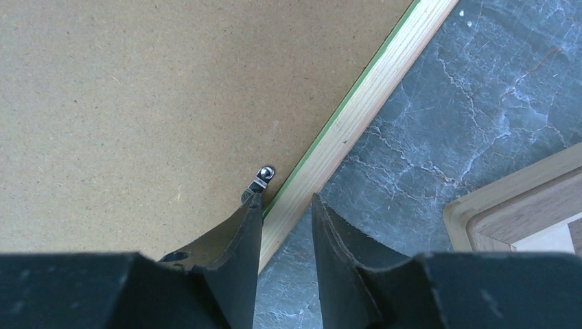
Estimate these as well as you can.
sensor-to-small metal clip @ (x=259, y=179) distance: 153 millimeters
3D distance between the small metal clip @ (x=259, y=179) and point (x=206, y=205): 31 millimeters
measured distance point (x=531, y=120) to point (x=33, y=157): 266 millimeters
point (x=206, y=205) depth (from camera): 154 millimeters
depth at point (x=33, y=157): 139 millimeters
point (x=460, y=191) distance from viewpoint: 177 millimeters
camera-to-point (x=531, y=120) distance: 172 millimeters
